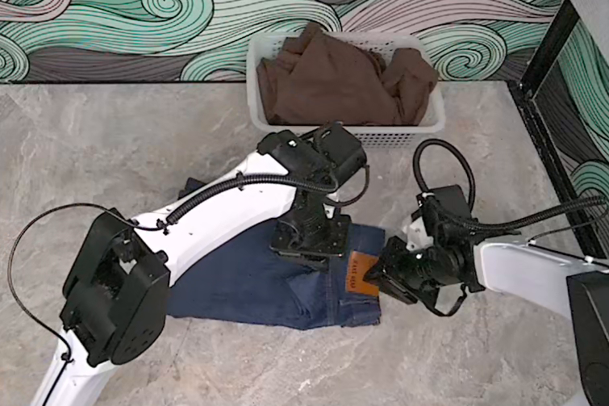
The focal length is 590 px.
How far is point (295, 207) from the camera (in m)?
0.66
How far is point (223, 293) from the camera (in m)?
0.92
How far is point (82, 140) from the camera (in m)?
1.16
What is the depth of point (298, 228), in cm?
74.9
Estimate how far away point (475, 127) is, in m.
1.18
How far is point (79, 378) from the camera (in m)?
0.57
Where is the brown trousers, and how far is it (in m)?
(317, 77), 1.135 m
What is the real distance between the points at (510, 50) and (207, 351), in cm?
88.4
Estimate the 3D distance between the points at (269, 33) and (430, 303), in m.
0.61
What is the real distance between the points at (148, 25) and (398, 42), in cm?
51.1
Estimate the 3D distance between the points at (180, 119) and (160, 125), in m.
0.04
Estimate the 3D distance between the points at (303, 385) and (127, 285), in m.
0.45
